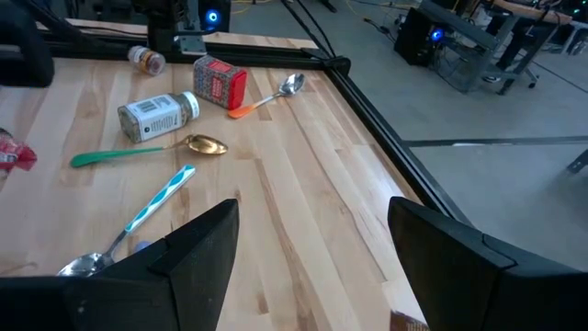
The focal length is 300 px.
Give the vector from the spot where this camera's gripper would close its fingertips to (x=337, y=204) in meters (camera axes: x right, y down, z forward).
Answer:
(0.053, 0.039, 0.315)

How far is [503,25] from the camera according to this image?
2716 mm

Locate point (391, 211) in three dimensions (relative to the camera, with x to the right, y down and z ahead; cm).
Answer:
(3.5, 1.7, 10.5)

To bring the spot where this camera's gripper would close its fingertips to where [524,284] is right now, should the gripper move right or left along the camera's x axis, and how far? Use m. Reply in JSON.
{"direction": "right", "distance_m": 0.030}

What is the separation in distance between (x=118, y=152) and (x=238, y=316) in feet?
0.87

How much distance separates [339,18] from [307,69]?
3.86m

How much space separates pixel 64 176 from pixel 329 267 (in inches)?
13.42

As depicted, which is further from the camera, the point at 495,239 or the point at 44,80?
the point at 44,80

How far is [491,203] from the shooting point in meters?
1.90

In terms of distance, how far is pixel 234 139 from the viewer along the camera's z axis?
1.573ft

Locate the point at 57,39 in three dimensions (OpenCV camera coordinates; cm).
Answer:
(-44.0, -23.2, 55.2)

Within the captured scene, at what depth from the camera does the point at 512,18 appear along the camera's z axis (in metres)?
2.65

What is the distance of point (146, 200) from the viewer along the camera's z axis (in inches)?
14.31

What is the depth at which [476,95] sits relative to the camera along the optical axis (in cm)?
311.1

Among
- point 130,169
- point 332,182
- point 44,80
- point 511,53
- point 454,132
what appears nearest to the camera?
point 44,80

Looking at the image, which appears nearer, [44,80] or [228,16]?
[44,80]

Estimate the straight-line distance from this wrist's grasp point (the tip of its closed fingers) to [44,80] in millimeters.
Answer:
240

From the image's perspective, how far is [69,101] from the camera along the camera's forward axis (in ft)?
1.52

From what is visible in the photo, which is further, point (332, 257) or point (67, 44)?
point (67, 44)

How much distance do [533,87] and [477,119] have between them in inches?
64.96

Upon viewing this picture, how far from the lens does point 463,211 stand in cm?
178.2

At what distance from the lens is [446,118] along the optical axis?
8.518 feet

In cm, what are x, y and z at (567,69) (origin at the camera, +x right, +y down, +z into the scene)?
(383.7, -131.4, 413.4)

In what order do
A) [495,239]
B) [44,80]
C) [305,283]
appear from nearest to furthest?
[495,239] < [44,80] < [305,283]

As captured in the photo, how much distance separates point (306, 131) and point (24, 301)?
510mm

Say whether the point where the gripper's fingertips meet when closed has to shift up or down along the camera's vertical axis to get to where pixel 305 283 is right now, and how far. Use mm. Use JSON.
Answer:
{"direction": "down", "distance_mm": 115}

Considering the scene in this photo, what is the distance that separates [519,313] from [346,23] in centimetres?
445.8
